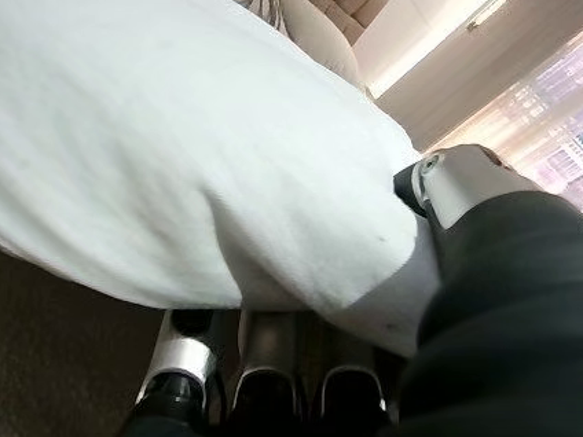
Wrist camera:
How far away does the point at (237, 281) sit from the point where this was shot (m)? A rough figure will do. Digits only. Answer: 0.10
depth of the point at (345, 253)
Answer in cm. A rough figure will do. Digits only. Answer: 9
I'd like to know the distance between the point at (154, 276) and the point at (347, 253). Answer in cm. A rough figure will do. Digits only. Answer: 4
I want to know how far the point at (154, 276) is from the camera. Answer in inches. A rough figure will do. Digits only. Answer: 4
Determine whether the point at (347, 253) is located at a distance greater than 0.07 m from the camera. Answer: Yep.
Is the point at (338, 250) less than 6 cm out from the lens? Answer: Nope.
